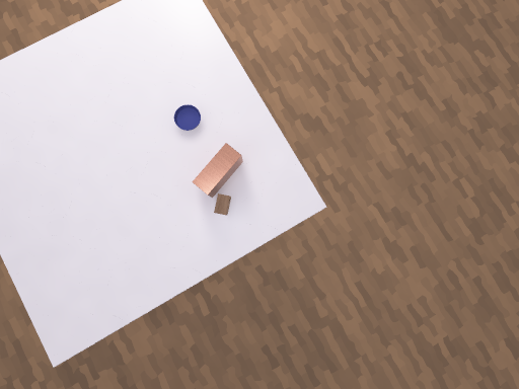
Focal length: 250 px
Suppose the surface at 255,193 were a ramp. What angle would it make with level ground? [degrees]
0
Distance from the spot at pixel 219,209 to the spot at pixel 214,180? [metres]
0.108
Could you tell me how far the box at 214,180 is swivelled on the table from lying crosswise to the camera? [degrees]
51
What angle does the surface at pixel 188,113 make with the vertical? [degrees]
89
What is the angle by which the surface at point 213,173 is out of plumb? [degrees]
90
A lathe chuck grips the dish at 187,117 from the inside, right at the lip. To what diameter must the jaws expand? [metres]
0.095
